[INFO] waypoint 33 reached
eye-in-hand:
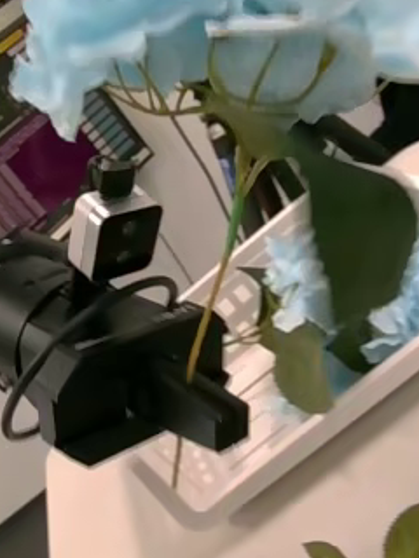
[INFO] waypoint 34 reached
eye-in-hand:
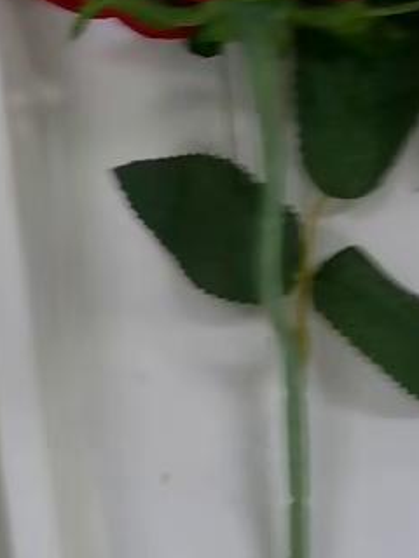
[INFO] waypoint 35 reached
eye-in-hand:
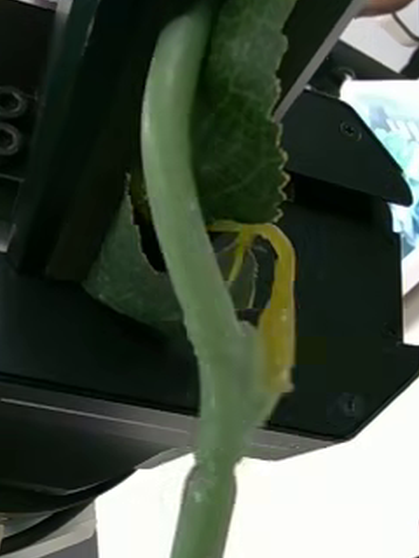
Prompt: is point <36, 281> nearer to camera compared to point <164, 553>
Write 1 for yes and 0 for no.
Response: 1

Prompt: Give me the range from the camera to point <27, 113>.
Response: Approximately 10.2 cm

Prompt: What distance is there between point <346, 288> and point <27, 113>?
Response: Approximately 6.2 cm

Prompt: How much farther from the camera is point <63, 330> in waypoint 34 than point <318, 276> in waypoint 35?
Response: 6.8 cm

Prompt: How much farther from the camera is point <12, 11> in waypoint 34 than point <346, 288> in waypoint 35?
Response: 5.6 cm

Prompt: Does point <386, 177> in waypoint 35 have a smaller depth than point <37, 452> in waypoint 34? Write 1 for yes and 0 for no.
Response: 1

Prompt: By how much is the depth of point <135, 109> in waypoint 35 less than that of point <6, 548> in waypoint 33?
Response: 234.1 cm

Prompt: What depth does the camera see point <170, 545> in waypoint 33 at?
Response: Approximately 65.0 cm

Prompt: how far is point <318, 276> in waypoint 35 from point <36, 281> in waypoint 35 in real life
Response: Approximately 5.0 cm

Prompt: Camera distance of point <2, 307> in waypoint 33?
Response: Approximately 39.8 cm

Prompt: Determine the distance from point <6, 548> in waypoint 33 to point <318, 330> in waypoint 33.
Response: Approximately 221.8 cm

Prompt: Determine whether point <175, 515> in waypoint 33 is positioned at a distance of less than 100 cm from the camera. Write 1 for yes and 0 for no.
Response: 1

